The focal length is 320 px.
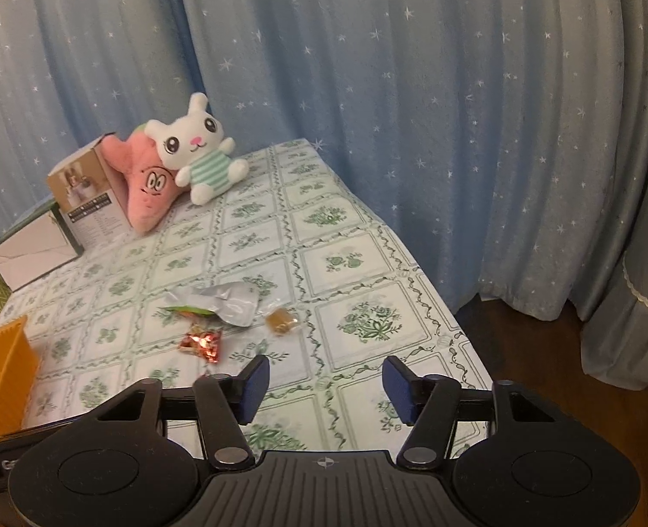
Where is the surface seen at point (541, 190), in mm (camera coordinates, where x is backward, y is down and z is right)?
(-784, -228, 641)

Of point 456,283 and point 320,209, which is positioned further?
point 456,283

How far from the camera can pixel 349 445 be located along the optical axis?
195 millimetres

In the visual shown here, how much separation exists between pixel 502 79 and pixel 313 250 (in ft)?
2.239

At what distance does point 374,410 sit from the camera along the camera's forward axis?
8.33 inches

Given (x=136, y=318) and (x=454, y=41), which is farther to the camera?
(x=454, y=41)

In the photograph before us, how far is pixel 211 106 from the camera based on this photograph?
625 mm

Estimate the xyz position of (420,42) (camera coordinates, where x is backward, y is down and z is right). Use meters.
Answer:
(-0.565, -0.488, 0.208)

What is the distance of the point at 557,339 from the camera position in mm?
956

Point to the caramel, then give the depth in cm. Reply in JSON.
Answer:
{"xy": [280, 320], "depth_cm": 28.6}

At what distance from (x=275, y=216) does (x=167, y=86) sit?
1.479 ft

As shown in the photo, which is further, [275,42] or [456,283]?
[456,283]

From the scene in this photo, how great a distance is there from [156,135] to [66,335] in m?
0.354

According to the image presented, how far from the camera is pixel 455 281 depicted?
1.016m

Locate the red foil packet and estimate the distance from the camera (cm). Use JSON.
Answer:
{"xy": [203, 341], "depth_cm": 27.5}

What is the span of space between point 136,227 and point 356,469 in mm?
555

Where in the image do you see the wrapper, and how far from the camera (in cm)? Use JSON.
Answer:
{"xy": [216, 304], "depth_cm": 30.4}

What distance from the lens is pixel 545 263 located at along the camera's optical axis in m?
0.896

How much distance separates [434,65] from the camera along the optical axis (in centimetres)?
59.3

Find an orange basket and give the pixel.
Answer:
[4,375]

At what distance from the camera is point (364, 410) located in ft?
0.702
